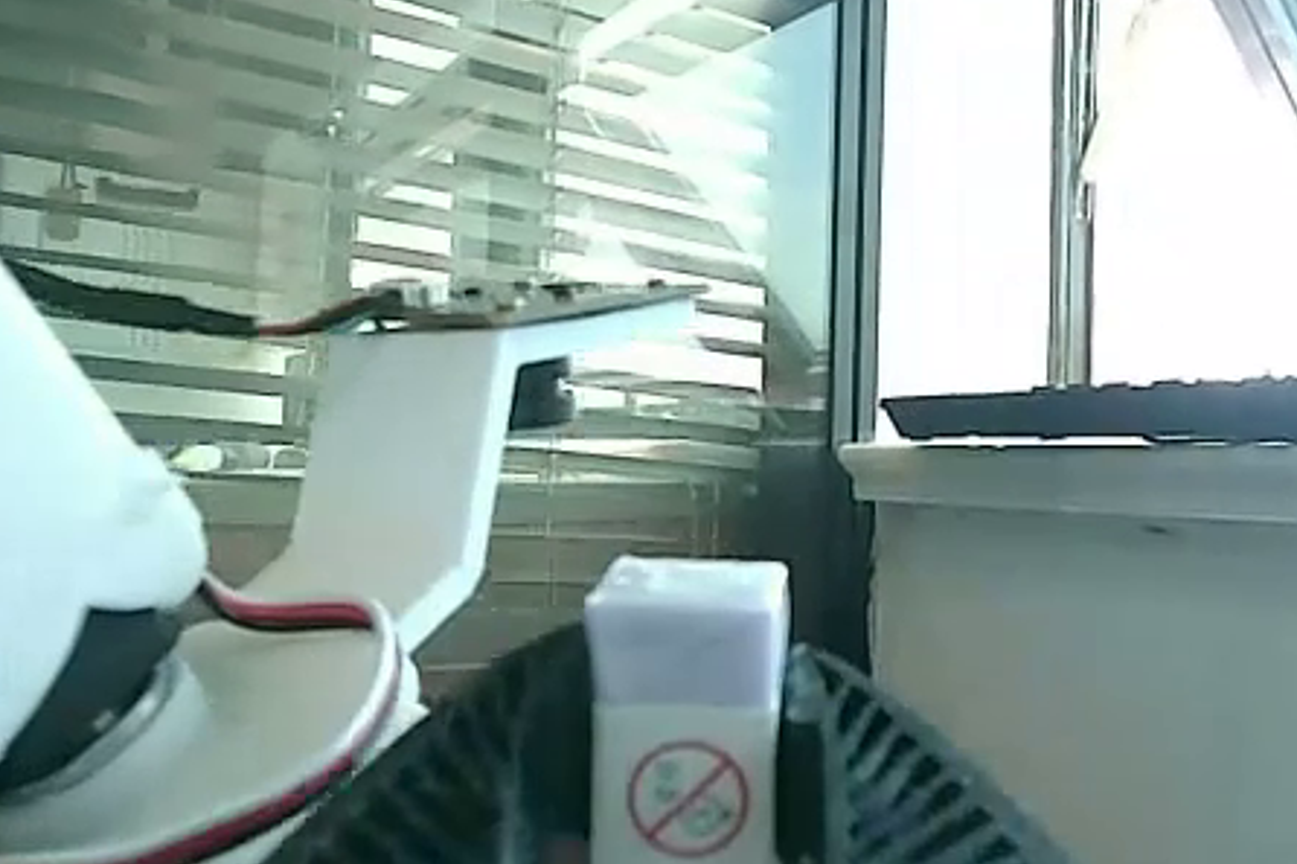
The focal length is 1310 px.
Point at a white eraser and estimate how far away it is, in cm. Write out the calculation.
Pixel: (687, 842)
Opposite edges: (591, 839), (775, 839)
Size in pixels = 775 - 591 = 184 px
Real size ≈ 1.6 cm
Depth = focal length × real size / size in pixels = 1310 × 1.6 / 184 = 11.4 cm
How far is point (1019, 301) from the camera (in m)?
0.81
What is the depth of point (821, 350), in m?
0.75
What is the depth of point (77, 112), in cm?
57.0
